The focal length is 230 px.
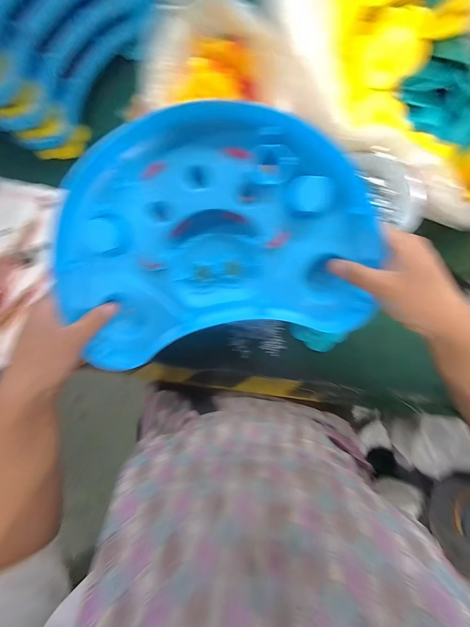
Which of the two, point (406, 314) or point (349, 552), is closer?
point (349, 552)

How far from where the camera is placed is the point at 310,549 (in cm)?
14.9

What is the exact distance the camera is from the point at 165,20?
30.1 cm

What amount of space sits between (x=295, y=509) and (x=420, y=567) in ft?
0.253

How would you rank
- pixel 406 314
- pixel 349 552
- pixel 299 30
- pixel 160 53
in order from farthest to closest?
pixel 160 53 > pixel 299 30 > pixel 406 314 > pixel 349 552

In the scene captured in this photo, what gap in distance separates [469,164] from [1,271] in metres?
0.726

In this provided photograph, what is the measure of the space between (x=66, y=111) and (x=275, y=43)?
322mm

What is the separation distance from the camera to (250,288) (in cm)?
26.1

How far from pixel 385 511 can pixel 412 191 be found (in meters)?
0.381

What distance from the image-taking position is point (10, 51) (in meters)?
0.285

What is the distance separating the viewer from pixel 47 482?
24.8cm

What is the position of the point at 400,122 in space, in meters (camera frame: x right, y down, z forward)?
(0.248, -0.287, 0.342)

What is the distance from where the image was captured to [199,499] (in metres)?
0.174

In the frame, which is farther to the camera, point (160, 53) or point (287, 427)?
point (160, 53)

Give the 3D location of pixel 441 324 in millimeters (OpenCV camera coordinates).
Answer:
(192, 10, 211)

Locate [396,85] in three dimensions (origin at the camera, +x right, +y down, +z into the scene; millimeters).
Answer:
(244, -345, 344)

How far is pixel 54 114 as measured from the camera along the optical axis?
13.61 inches

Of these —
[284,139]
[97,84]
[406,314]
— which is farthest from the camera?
[97,84]

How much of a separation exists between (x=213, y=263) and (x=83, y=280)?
136mm

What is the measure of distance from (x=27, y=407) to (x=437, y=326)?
0.388 m

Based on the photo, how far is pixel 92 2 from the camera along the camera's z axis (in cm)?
32.6

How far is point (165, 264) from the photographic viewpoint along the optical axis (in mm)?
246

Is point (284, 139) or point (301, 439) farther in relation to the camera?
point (301, 439)
